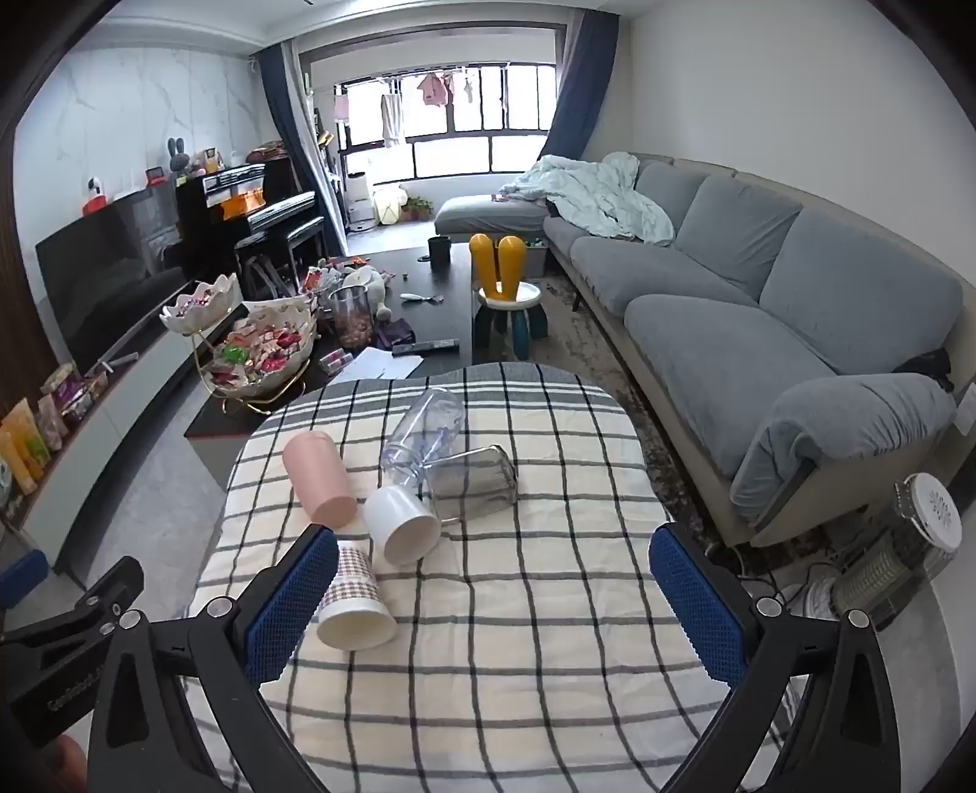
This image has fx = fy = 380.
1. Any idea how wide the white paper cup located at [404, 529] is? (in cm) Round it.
8 cm
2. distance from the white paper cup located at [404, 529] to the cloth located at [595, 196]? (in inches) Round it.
90 in
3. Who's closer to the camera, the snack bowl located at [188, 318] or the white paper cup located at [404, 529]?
the white paper cup
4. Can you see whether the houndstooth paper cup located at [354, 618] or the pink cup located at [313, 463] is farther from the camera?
the pink cup
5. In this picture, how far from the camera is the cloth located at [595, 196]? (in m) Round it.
1.95 m
